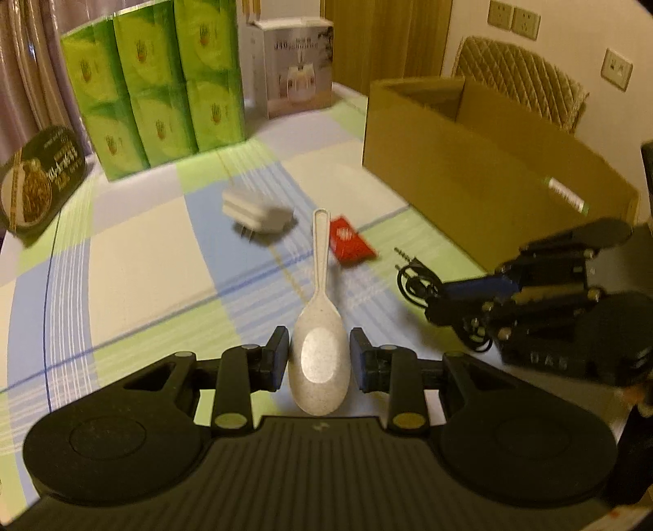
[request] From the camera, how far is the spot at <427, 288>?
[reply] 19.4 cm
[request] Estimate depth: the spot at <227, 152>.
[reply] 44.4 cm
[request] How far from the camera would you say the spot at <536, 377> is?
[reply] 22.1 cm
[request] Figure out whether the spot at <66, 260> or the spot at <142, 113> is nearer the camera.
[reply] the spot at <66, 260>
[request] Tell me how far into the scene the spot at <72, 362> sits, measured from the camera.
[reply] 21.4 cm
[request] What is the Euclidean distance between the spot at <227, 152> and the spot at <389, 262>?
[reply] 30.9 cm
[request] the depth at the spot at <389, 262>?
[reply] 31.1 cm
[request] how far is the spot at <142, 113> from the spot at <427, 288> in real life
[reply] 42.9 cm
